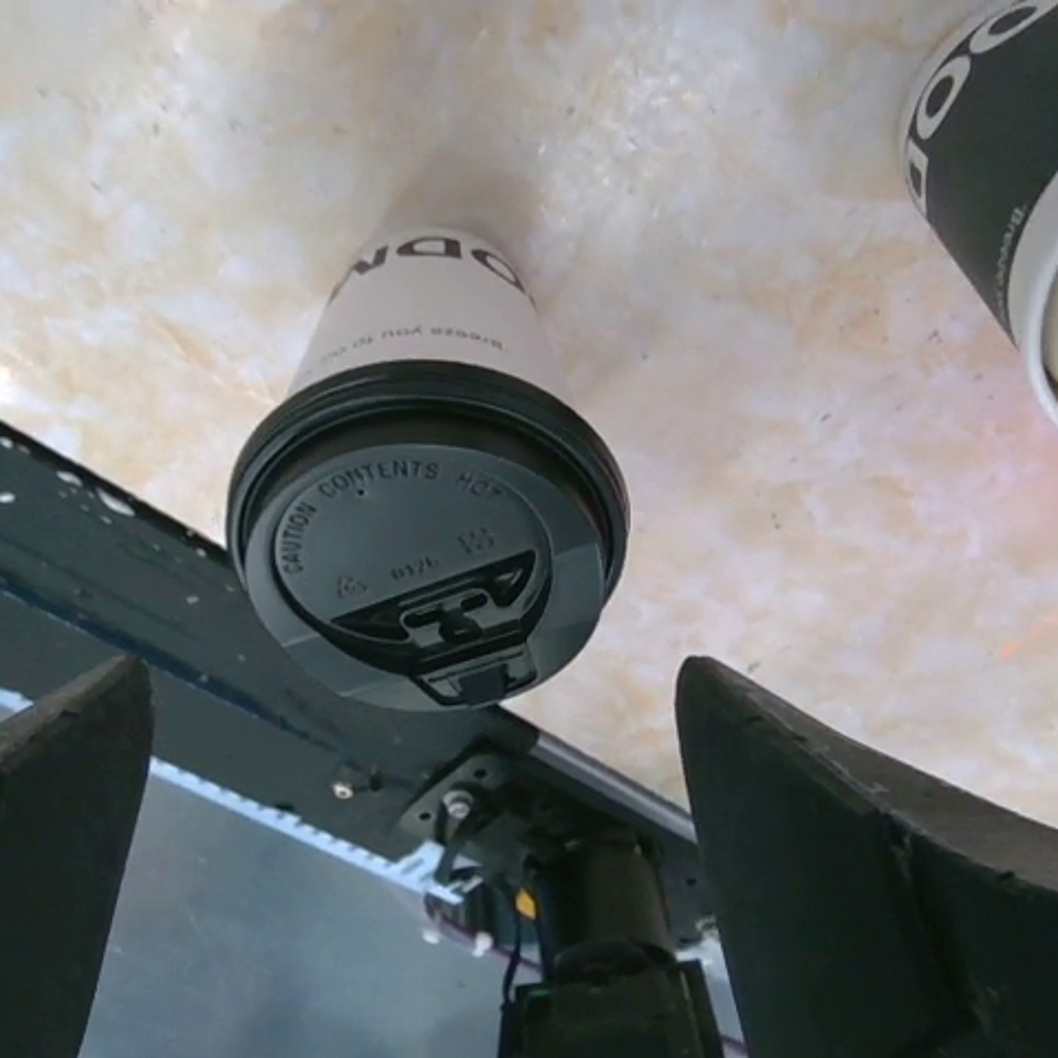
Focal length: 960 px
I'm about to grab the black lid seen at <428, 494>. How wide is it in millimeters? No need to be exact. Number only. 84
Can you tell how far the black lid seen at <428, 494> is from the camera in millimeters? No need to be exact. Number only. 192
